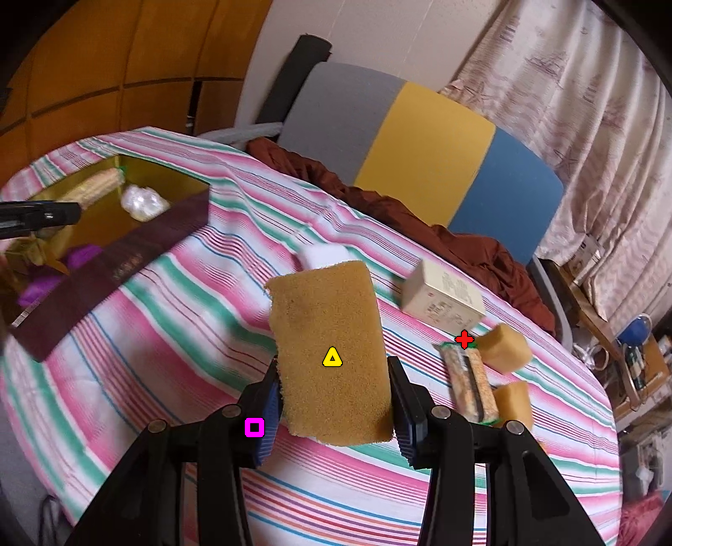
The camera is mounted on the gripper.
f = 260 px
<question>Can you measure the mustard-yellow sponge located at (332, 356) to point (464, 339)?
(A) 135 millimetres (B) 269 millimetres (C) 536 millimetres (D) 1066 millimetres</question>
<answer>B</answer>
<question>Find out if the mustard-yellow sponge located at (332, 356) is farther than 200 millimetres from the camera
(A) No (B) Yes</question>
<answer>A</answer>
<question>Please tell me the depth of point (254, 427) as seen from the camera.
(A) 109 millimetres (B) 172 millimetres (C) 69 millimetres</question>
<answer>C</answer>
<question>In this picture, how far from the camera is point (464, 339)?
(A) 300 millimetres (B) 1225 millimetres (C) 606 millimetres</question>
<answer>A</answer>
